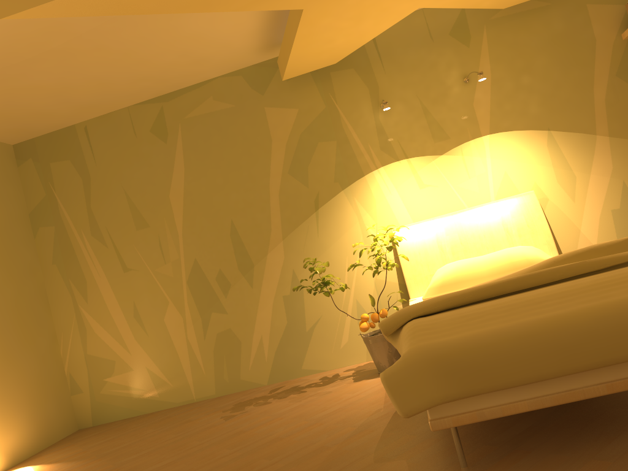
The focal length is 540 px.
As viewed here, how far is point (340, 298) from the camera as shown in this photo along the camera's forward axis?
405cm

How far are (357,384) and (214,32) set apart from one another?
2419 mm

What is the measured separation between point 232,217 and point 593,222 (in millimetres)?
2603

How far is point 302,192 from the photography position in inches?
162

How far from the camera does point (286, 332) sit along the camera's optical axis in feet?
13.5

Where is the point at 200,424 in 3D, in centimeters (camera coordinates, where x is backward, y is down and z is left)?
(-340, 118, 71)

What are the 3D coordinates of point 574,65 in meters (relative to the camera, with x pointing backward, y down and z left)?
(-3.81, -1.19, -1.83)

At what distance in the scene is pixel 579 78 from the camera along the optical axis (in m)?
3.80

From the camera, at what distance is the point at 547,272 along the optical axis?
233 cm

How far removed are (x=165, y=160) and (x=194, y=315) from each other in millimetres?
1238

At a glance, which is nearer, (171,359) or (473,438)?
(473,438)

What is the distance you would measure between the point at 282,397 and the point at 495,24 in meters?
3.01

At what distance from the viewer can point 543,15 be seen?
12.6 ft

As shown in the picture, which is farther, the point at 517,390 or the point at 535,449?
the point at 535,449

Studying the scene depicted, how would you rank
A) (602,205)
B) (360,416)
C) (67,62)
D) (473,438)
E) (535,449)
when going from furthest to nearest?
(602,205)
(67,62)
(360,416)
(473,438)
(535,449)

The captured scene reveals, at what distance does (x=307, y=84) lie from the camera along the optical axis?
412 centimetres

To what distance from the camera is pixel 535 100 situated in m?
3.85

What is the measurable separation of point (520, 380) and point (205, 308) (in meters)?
3.00

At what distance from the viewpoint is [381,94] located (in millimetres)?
4028

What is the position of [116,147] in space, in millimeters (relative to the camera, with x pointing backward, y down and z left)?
(-4370, -707, 1589)

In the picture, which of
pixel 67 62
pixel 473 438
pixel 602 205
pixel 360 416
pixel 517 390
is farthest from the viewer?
pixel 602 205

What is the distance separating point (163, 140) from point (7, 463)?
2.51 m

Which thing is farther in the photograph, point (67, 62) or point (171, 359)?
point (171, 359)
